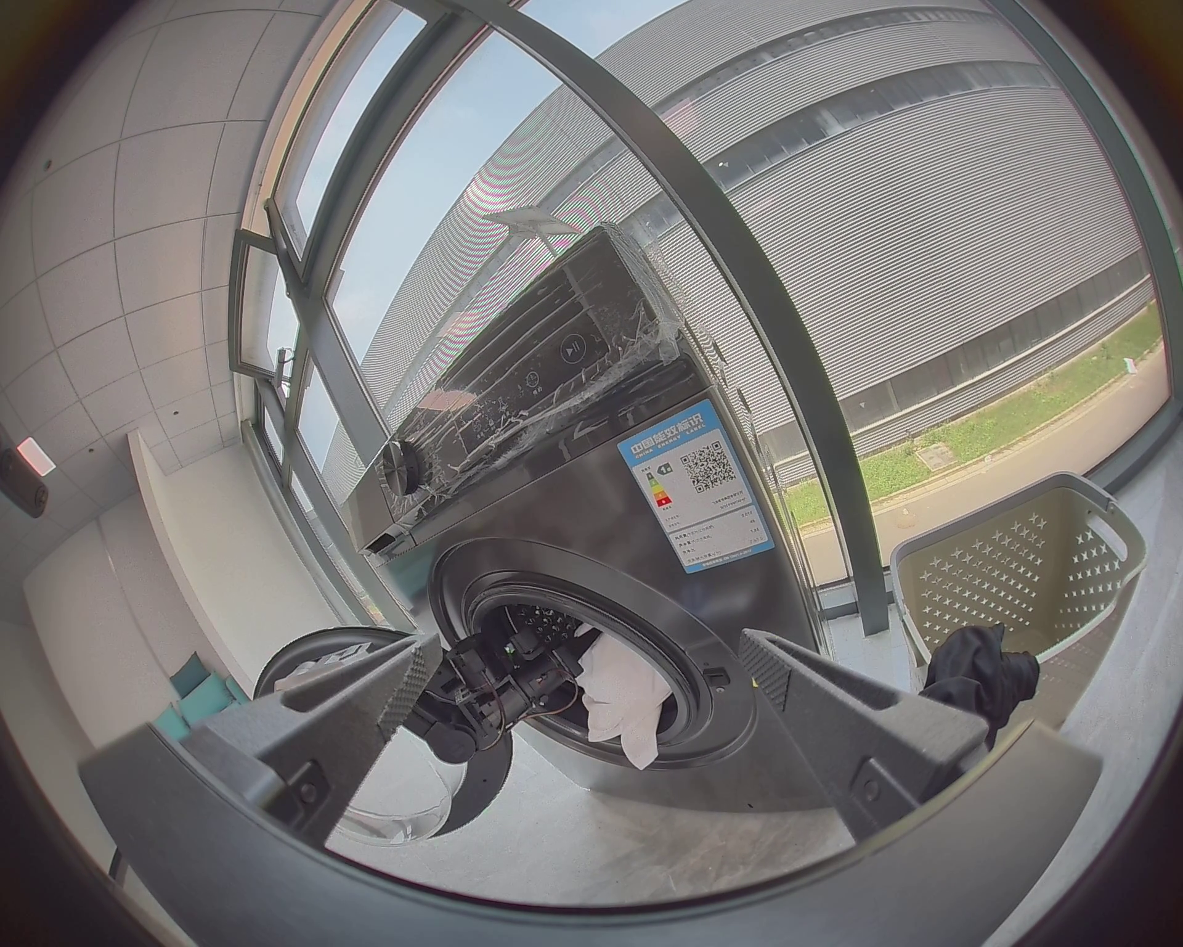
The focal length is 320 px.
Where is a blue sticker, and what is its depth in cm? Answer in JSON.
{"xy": [684, 462], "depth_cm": 19.6}
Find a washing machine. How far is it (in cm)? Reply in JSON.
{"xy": [573, 478], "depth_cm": 23.6}
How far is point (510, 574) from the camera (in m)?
0.332
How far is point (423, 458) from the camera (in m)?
0.300
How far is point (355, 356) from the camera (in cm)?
127.7
